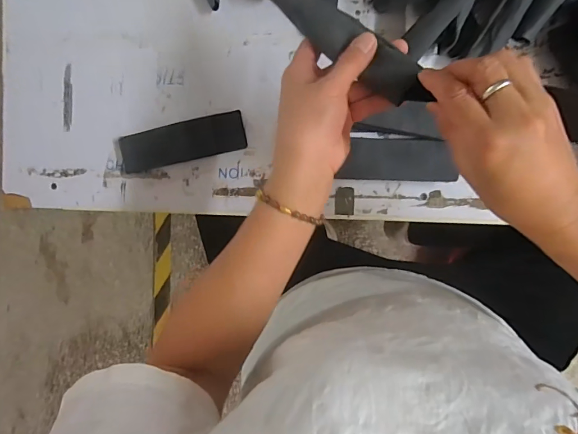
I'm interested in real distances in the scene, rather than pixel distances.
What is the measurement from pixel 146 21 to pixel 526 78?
41.4cm

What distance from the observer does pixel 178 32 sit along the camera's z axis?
47.4 cm

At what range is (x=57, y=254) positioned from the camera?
4.384 ft

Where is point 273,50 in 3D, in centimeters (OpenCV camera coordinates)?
(-1.8, -19.4, 47.0)

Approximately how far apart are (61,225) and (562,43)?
139.8cm

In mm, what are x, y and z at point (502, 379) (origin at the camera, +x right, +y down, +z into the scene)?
(123, 94, 238)

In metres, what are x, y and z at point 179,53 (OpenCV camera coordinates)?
(-0.131, -0.195, 0.474)

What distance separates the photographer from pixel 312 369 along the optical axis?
9.37 inches

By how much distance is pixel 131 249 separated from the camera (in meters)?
1.322

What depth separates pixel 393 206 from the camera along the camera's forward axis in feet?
1.519

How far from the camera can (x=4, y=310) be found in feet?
4.528

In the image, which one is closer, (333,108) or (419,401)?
(419,401)

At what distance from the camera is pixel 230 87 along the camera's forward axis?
472mm

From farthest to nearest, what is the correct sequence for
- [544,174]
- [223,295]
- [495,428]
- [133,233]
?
[133,233] → [223,295] → [544,174] → [495,428]

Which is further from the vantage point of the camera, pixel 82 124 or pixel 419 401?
pixel 82 124

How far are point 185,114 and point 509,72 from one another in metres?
0.340

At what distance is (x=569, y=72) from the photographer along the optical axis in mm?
430

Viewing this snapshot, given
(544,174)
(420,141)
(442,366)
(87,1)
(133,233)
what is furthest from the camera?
(133,233)

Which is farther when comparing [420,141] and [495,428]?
[420,141]

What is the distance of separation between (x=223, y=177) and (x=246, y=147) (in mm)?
46

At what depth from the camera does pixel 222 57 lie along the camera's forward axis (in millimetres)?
471

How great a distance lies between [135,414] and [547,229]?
0.988 feet

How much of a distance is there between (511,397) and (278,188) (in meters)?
0.201
